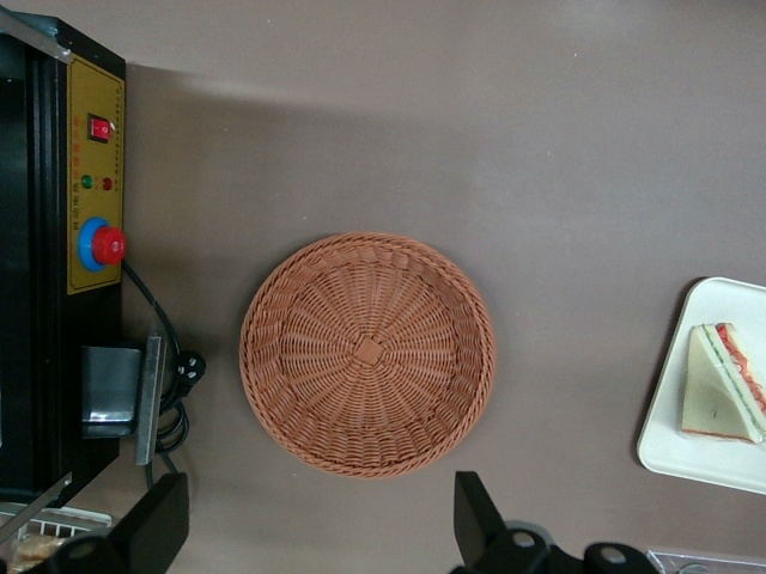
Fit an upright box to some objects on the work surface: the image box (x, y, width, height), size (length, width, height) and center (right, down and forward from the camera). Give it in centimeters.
round wicker basket: [239, 233, 257, 244]; [28.1, 28.0, 5.6]; [-1.9, 7.9, 55.1] cm

